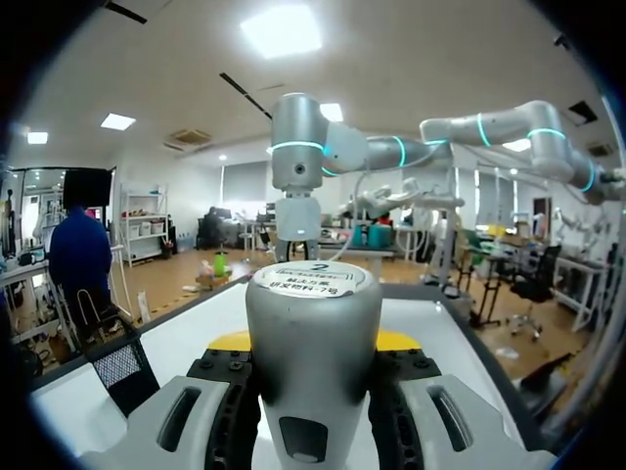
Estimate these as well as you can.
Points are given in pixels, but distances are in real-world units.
Q1. Calculate the distance from the spot at pixel column 211, row 273 to the spot at pixel column 229, row 199. A rough figure will do. Tell me briefly.
A1. Around 3.5 m, point to point.

Q2. At what distance from the camera does the spot at pixel column 229, row 199 appear? A rough figure will do. Answer in a sentence.
A2. I'd estimate 5.2 m.

Q3. distance from the spot at pixel column 312, row 89 to the spot at pixel column 185, row 173? A rough figure will do. Tell me briefly.
A3. About 4.0 m, straight-line.

